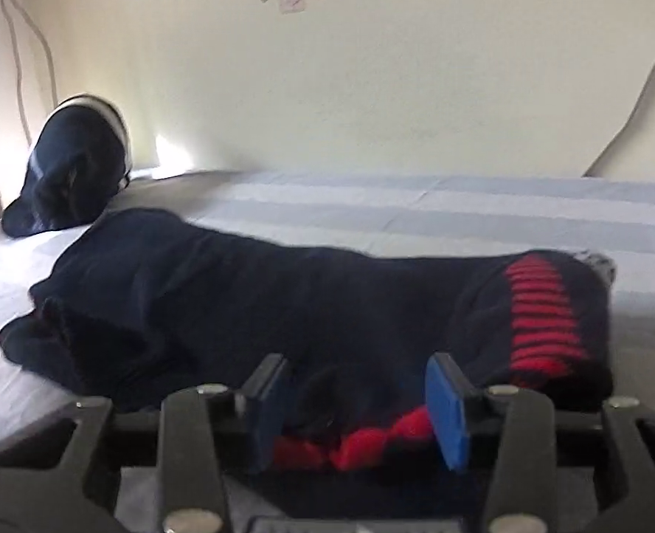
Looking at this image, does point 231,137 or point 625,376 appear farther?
point 231,137

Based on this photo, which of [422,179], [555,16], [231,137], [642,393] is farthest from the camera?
[231,137]

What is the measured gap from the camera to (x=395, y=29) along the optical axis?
56.6cm

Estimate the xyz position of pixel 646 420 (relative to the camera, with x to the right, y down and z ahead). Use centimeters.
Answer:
(5.4, 2.7, 8.0)

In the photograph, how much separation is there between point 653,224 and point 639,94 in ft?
0.55

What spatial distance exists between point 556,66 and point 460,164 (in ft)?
0.52

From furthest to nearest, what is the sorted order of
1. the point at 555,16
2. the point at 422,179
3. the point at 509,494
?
the point at 422,179
the point at 555,16
the point at 509,494

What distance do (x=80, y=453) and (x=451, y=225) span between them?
1.372ft

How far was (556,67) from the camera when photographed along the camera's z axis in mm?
502

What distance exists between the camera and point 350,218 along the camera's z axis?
0.52 meters

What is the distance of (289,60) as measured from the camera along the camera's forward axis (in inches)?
25.41

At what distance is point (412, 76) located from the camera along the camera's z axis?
584mm

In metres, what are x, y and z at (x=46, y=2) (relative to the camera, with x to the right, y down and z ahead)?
(-0.491, -0.444, 0.783)

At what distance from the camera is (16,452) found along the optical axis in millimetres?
74

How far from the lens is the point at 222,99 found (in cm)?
72.1

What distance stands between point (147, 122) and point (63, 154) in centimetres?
23.3

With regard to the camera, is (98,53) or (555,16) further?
(98,53)

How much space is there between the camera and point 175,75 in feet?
2.42

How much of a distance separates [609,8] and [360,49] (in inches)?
11.10

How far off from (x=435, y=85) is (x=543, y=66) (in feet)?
0.40

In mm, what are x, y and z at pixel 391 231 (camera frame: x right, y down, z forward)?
(54, -30, 470)

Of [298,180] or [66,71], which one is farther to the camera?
[66,71]

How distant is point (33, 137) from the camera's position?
0.88 m
